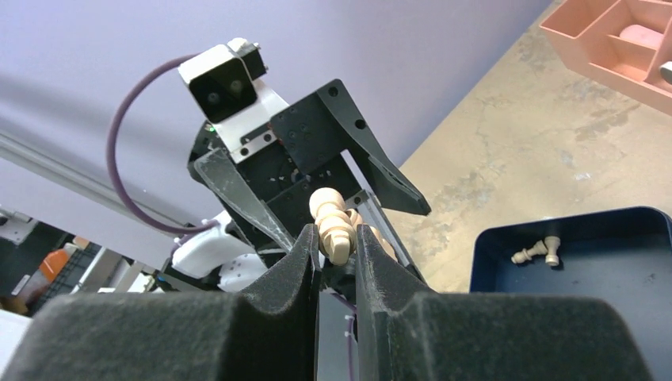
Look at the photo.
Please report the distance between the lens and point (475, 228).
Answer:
Approx. 50.7 centimeters
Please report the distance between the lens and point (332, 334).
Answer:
Approx. 61.5 centimeters
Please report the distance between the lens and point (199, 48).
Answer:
Approx. 57.8 centimeters
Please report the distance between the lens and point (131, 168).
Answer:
Approx. 65.2 centimeters
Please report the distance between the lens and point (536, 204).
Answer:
Approx. 45.0 centimeters
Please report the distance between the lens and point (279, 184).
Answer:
Approx. 26.2 centimeters
